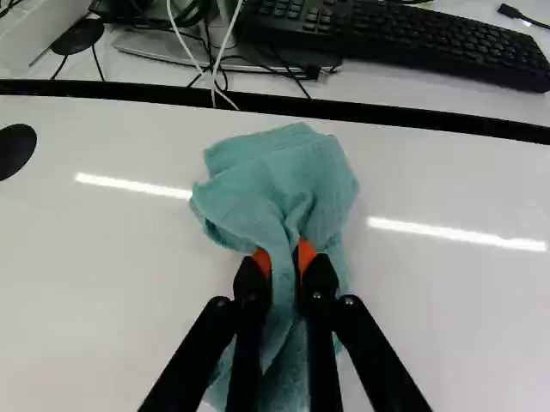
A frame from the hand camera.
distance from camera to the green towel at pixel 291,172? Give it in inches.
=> 6.7 in from the camera.
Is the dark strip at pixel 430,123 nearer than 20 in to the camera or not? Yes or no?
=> yes
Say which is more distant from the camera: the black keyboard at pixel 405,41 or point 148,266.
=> The black keyboard at pixel 405,41.
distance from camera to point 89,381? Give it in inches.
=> It's about 7.0 in away.
